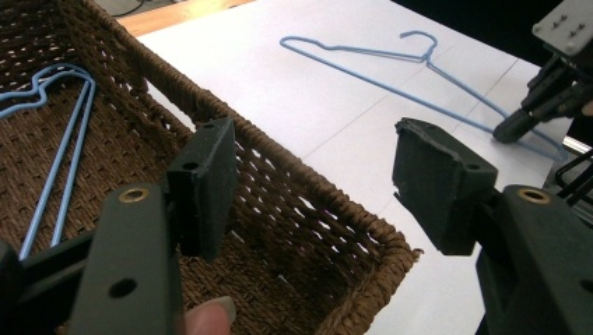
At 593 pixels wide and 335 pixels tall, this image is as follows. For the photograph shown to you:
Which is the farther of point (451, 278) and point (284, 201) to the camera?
point (451, 278)

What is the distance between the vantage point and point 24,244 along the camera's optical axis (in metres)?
0.213

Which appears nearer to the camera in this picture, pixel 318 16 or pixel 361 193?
pixel 361 193

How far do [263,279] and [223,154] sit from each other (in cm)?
15.5

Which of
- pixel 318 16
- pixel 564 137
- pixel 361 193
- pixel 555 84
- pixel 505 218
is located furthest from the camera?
pixel 318 16

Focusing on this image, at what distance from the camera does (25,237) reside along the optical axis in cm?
21.6

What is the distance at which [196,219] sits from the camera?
8.1 cm

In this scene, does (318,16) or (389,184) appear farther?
(318,16)

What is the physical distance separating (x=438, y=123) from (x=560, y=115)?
0.377ft

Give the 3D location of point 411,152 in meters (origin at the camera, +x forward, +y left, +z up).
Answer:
(0.101, -0.039, 0.005)

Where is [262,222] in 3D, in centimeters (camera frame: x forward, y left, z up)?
(20.1, 2.2, -3.7)

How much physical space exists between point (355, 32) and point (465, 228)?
0.476 m

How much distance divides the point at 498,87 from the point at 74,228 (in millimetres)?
533

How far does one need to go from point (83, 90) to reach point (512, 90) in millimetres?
550

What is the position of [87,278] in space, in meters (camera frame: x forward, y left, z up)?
(0.053, 0.037, -0.020)

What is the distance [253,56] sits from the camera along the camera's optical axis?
0.413m

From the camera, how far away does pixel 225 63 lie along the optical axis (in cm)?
39.5

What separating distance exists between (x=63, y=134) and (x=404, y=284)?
332 mm

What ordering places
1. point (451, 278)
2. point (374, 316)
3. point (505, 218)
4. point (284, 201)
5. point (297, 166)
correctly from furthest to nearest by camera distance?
point (451, 278), point (284, 201), point (297, 166), point (374, 316), point (505, 218)

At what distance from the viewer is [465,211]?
80 mm

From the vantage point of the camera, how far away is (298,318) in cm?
20.9

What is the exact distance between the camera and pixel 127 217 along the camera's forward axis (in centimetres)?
6.8

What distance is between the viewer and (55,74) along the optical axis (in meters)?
0.311
